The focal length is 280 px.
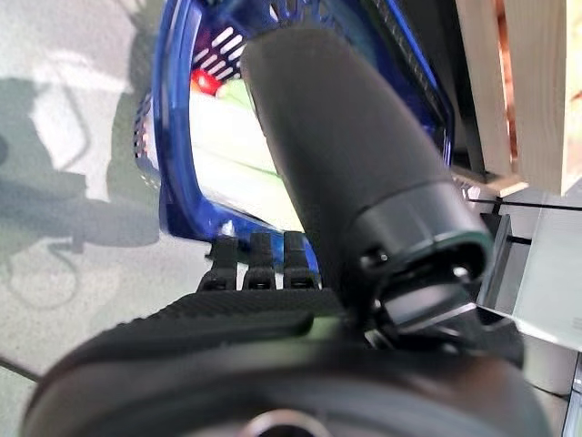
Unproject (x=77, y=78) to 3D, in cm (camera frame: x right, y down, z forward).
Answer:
(-29.4, -18.9, 38.6)

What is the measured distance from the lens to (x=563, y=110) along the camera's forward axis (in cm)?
32.3

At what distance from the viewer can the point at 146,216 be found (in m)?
0.471

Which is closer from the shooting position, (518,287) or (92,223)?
(92,223)

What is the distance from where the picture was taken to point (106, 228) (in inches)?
17.08

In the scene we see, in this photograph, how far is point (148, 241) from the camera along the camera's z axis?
0.478 m

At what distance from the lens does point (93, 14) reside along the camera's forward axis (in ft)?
1.267

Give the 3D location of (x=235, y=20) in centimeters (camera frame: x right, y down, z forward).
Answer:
(-6.6, -24.6, 35.3)

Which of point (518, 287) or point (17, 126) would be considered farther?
point (518, 287)

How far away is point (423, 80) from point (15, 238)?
599 millimetres

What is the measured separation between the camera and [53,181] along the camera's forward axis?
384 mm

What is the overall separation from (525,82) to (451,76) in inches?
3.86

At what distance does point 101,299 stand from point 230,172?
11.62 inches

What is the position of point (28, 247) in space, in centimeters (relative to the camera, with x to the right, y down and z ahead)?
(-35.4, 4.7, 37.6)

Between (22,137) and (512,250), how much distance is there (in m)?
1.838

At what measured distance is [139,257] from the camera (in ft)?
1.555

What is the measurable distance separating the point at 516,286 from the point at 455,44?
55.07 inches

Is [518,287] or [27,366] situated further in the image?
[518,287]

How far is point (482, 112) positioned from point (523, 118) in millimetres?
56

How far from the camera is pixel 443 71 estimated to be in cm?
41.2

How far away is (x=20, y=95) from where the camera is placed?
0.350 meters
